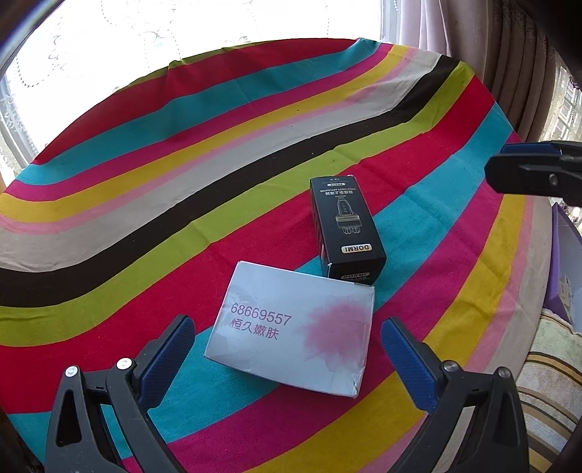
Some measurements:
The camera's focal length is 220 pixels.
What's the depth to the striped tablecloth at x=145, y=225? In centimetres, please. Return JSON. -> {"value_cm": 22.0}
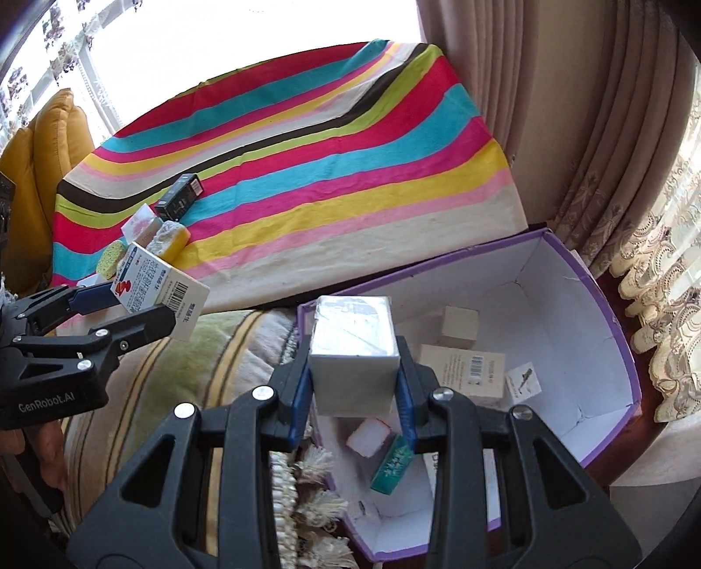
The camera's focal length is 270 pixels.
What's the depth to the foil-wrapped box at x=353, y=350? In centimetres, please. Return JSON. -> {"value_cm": 9.5}
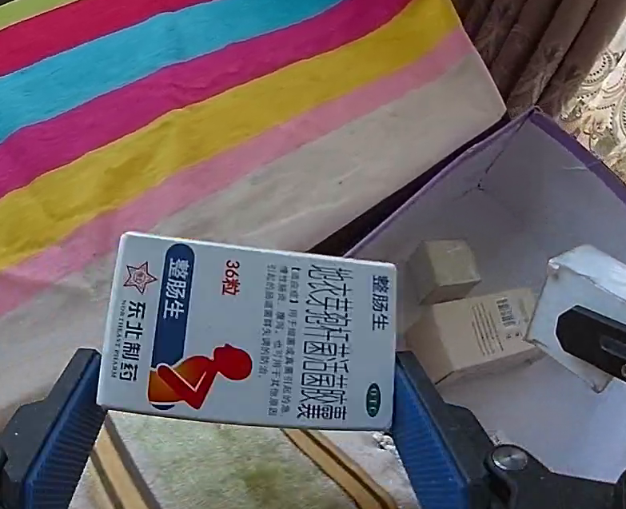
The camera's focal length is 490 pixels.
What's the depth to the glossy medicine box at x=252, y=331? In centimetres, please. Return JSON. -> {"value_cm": 10.4}
